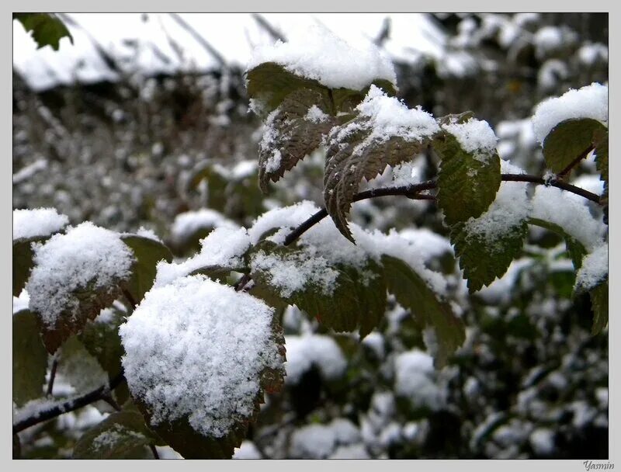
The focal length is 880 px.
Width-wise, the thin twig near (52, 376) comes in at 2 millimeters.
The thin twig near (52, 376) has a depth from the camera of 341 millimeters.
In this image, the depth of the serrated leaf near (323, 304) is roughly 271 millimeters.
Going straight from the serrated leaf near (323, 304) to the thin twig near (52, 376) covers 130 millimeters.
